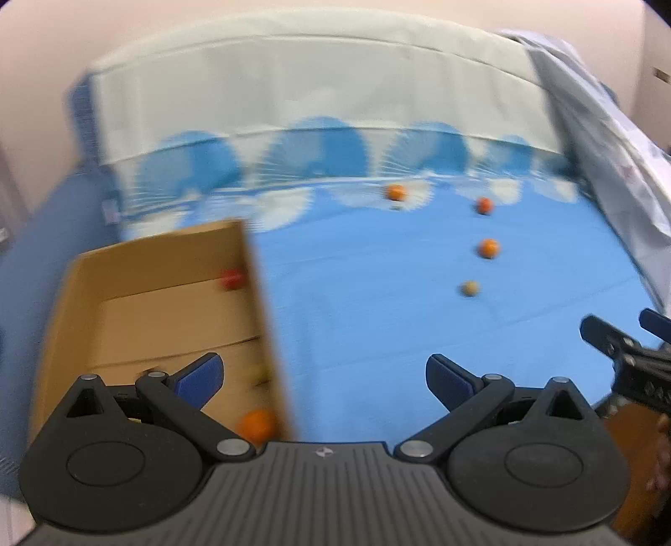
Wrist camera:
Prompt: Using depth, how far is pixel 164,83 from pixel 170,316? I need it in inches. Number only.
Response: 19.2

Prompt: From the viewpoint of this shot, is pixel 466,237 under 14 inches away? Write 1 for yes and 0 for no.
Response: 0

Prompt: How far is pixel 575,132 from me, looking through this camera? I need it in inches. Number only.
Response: 27.6

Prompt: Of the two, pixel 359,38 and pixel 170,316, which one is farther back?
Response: pixel 359,38

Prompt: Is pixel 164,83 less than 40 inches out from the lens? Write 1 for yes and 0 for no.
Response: 1

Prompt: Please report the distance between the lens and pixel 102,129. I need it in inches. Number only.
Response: 19.7

